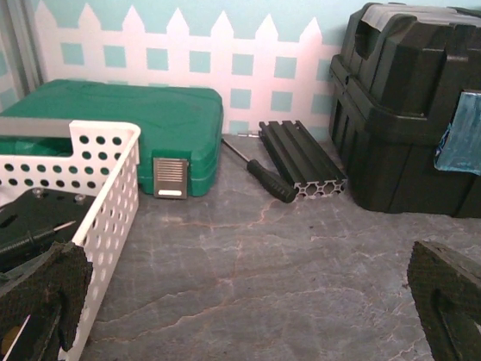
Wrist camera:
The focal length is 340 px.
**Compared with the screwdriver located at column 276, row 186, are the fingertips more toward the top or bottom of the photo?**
Bottom.

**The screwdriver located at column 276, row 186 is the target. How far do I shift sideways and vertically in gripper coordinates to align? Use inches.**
Right: 1.0in / down: 4.5in.

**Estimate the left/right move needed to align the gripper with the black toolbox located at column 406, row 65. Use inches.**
Right: 5.0in.

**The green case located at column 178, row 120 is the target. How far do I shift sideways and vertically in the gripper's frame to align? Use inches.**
Left: 3.5in / down: 2.4in.

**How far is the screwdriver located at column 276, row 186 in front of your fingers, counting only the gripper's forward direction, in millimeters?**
243mm.

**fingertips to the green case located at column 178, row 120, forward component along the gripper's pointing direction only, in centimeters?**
30.8cm.

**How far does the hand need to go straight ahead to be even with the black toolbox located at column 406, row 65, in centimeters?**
21.3cm.

